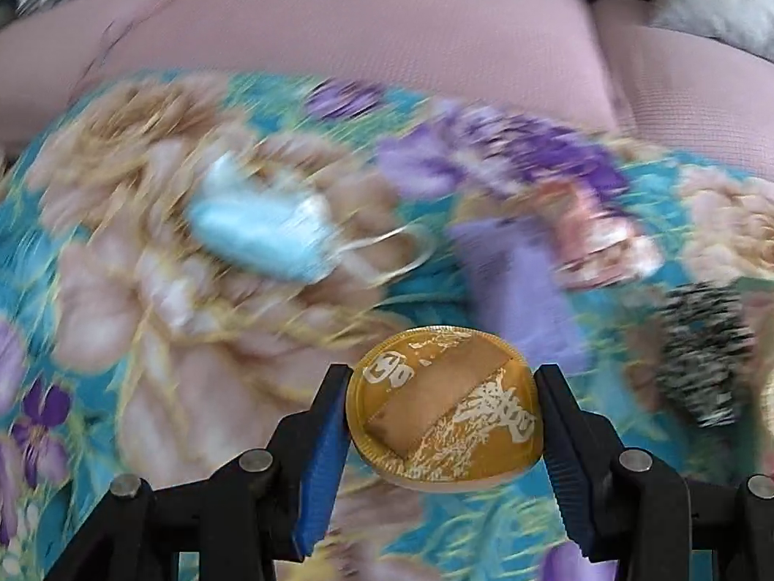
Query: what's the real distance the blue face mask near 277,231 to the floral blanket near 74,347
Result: 16.1 centimeters
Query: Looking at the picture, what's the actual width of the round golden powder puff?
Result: 4.6 centimeters
